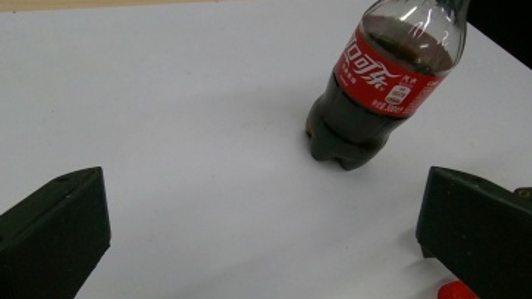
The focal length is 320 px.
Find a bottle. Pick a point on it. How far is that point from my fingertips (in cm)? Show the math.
Where the fingertips would meet: pixel (270, 181), depth ≈ 11.2 cm
Bottle: pixel (403, 50), depth ≈ 17.6 cm
Ahead = object depth − fingertip depth = 17.6 − 11.2 = 6.4 cm
Right of the fingertips ≈ 7.9 cm
Down from the fingertips ≈ -7.1 cm
Straight-line distance = √(ahead² + right² + down²) = √(6.4² + 7.9² + (-7.1)²) = 12.4 cm
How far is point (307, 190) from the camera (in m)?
0.238
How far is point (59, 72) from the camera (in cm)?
25.2
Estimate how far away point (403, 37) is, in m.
0.175
